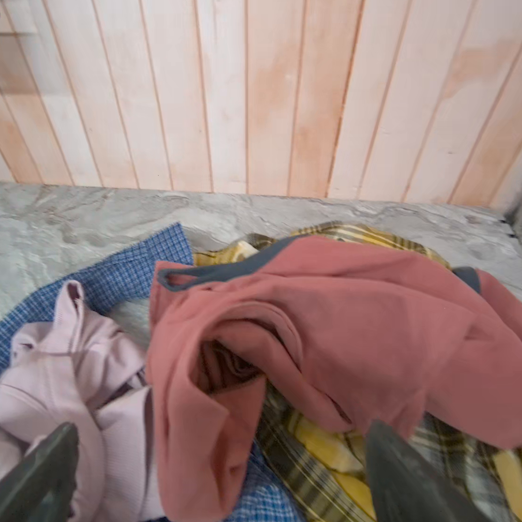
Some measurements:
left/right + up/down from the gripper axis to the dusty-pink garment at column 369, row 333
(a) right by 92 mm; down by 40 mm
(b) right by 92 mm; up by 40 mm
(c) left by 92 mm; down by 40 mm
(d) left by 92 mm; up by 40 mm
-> (a)
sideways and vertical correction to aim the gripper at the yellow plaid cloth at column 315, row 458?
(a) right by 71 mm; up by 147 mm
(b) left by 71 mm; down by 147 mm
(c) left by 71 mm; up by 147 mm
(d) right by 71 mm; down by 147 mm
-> (d)
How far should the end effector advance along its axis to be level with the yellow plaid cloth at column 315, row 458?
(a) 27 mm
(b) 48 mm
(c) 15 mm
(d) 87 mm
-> (d)
